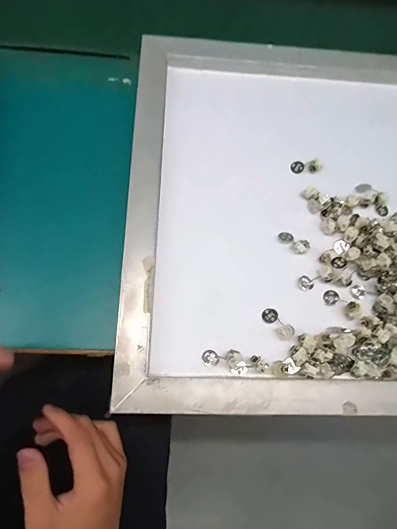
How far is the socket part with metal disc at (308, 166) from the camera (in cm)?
39.4
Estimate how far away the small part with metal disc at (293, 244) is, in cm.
36.5
